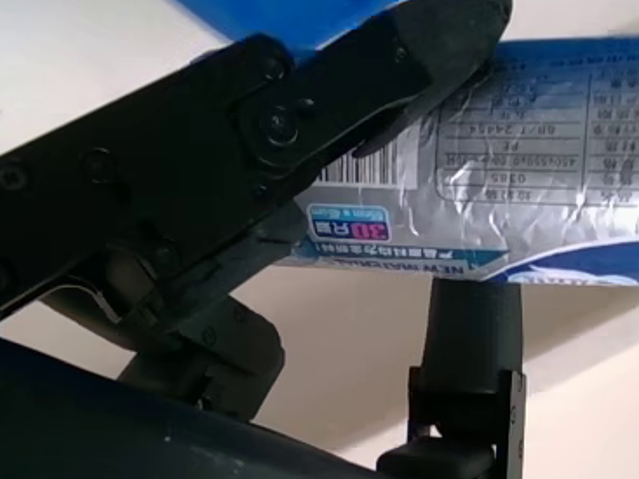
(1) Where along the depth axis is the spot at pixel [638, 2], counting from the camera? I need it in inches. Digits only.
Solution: 21.0
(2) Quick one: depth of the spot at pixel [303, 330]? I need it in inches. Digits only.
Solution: 29.3
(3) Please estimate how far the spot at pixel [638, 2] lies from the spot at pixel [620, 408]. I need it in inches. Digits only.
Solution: 17.0
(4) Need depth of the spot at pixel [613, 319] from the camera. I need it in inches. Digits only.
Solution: 25.1
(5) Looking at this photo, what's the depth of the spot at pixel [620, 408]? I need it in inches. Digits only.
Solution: 28.8
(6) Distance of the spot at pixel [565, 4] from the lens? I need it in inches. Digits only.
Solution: 19.0
